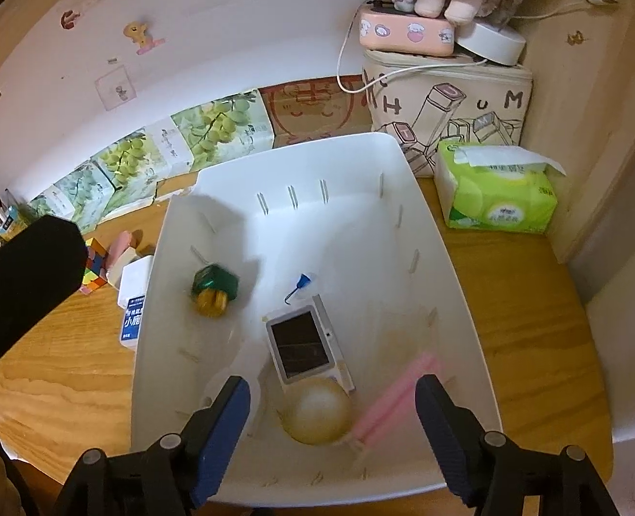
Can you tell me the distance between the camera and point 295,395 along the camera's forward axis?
0.674 feet

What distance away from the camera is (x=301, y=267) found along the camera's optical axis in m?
0.31

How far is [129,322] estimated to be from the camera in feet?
0.90

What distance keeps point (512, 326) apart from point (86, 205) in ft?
2.61

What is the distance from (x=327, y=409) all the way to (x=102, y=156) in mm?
593

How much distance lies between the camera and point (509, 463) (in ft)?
0.17

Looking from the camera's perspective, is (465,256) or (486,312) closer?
(486,312)

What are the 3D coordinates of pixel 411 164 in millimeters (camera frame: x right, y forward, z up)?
(114, 348, 120)

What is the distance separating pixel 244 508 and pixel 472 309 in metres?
0.28

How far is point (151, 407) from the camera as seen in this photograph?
0.588ft

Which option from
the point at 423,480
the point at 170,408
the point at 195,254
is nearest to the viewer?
the point at 423,480

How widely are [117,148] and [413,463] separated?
641 mm

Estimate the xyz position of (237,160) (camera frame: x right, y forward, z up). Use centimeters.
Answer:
(-8.6, 30.2, 10.7)

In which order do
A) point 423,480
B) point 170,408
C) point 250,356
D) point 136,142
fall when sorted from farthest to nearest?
point 136,142 → point 250,356 → point 170,408 → point 423,480

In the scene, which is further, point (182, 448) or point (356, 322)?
point (356, 322)

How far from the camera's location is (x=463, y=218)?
0.29 metres

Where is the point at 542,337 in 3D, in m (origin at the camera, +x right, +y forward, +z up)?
(0.218, 0.222, -0.069)

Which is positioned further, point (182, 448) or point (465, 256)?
point (465, 256)

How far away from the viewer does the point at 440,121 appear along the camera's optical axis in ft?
0.96

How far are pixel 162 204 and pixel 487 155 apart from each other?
17.97 inches

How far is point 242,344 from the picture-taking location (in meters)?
0.27

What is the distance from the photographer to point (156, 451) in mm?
61

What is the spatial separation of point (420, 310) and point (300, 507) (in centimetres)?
20.1
